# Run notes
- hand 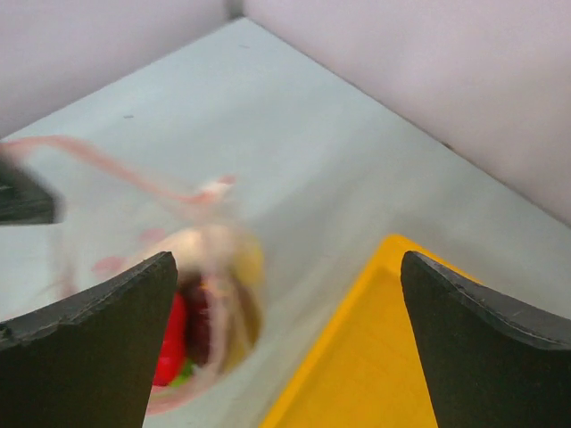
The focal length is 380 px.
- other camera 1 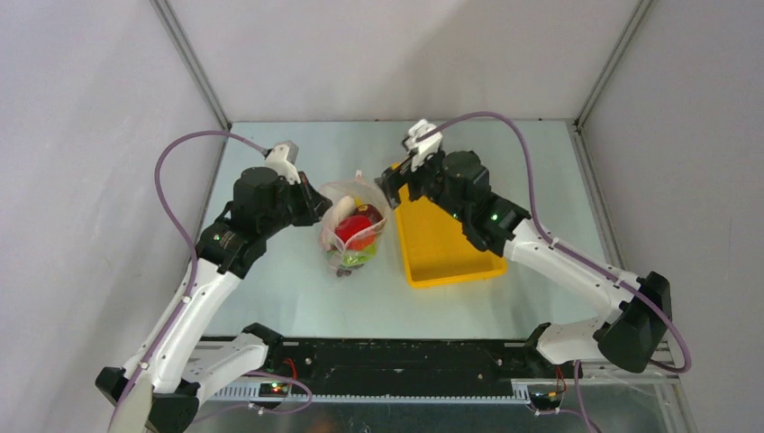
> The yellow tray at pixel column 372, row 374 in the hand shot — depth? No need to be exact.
42 centimeters
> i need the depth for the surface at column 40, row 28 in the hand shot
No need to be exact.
57 centimeters
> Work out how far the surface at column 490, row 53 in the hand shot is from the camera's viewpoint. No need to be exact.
50 centimeters
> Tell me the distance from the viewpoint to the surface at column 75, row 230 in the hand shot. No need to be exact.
51 centimeters
